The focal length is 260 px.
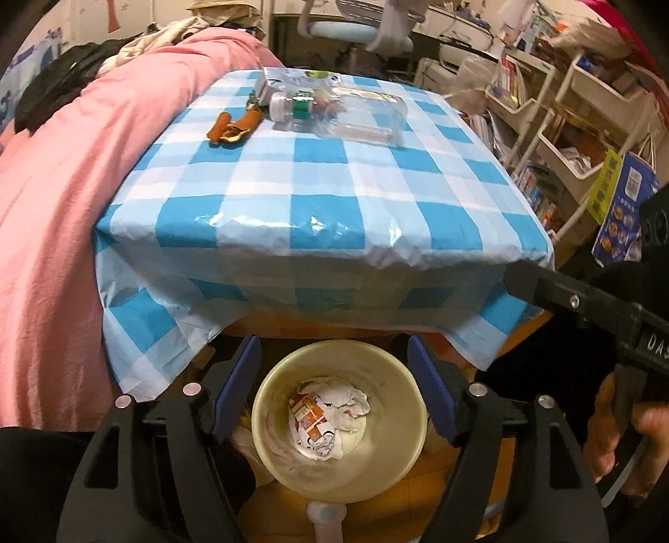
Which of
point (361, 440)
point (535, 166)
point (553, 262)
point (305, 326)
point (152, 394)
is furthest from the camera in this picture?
point (535, 166)

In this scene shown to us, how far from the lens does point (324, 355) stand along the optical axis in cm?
35.4

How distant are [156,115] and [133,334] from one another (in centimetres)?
28.2

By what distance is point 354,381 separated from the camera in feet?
1.524

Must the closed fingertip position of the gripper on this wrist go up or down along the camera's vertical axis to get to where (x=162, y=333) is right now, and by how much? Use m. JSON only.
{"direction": "down", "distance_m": 0.025}

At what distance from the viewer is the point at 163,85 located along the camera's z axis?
0.268 metres

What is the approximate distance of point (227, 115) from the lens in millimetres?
263

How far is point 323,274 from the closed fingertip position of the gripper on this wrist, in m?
0.090

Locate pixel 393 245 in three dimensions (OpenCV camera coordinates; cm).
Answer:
(4.7, -2.0, 19.5)

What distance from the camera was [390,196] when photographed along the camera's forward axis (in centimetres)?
22.2

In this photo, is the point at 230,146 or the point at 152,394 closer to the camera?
the point at 152,394

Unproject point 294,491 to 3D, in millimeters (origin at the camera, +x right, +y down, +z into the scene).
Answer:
(-43, 249, 211)

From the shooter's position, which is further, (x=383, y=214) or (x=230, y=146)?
(x=230, y=146)

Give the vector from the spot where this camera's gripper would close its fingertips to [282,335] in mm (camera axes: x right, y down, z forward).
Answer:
(-79, 66, 265)

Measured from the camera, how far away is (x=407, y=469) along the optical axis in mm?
237

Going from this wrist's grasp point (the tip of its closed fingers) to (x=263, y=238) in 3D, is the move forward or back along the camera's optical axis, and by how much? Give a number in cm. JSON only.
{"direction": "forward", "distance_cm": 5.4}

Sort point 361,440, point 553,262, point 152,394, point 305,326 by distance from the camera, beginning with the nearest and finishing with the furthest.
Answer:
point 152,394, point 553,262, point 305,326, point 361,440

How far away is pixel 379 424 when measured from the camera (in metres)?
0.420

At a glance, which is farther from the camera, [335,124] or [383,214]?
[335,124]

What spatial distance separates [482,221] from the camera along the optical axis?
222 millimetres

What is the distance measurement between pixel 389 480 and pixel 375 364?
6.63 inches

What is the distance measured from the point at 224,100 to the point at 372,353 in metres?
0.445

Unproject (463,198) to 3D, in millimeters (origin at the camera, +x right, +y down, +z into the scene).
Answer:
(138, -77, 239)

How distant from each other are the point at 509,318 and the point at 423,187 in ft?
0.608

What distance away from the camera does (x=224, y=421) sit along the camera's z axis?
0.066m

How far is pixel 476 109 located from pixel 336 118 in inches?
41.94

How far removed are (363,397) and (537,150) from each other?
3.137ft
